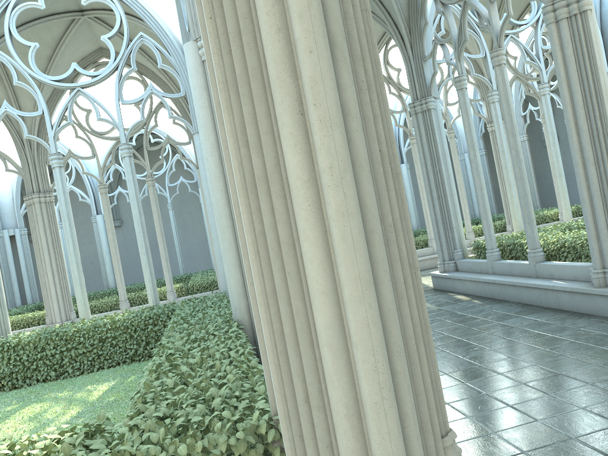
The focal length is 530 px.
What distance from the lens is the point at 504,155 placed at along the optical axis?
11.6m

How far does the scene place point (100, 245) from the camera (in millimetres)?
22334

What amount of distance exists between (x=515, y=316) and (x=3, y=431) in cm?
685

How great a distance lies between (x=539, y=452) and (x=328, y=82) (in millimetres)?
3013

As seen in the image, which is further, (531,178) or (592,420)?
(531,178)

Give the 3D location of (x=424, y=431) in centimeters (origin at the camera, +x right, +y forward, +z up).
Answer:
(48, 212, -82)

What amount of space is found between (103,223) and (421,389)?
2206 centimetres

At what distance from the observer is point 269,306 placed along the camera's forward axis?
2.11 metres

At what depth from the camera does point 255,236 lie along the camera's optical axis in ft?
6.94

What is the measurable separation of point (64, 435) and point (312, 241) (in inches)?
80.8

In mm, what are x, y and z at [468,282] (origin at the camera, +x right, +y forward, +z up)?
(3141, 10039, -1036)

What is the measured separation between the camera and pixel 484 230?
9.73 m

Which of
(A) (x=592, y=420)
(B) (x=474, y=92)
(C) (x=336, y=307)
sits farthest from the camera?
(B) (x=474, y=92)

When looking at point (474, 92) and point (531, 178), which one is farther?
point (474, 92)

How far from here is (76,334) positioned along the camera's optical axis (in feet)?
29.0

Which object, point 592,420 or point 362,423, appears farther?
point 592,420

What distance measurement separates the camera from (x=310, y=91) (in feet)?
6.28

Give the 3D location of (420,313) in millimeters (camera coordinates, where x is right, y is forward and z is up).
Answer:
(488, 2211, -360)

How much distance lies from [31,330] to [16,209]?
9.78 m

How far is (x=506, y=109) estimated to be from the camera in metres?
8.46

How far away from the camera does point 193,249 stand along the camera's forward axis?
27227 millimetres

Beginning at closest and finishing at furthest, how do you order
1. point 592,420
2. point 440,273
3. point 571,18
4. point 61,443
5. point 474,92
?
point 61,443 < point 592,420 < point 571,18 < point 440,273 < point 474,92

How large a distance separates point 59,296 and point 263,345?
13146 mm
